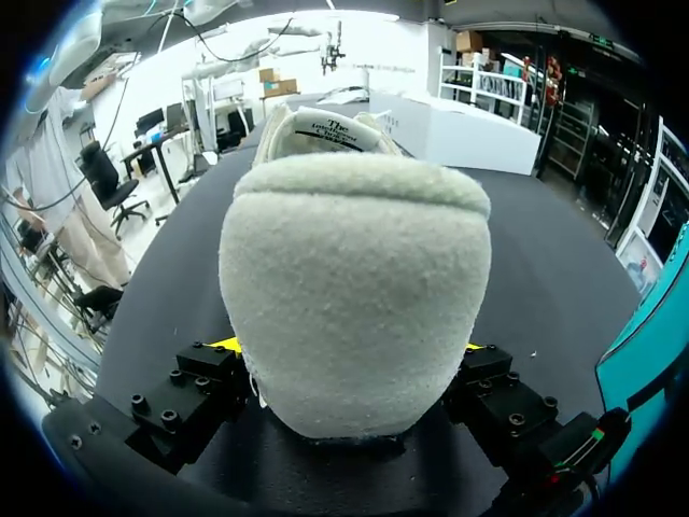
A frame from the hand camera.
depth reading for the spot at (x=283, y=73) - 3.05m
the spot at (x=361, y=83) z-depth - 3.37m
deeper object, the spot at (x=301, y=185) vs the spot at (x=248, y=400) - the spot at (x=248, y=400)
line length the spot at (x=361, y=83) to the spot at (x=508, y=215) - 4.43m
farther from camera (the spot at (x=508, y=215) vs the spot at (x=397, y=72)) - the spot at (x=397, y=72)
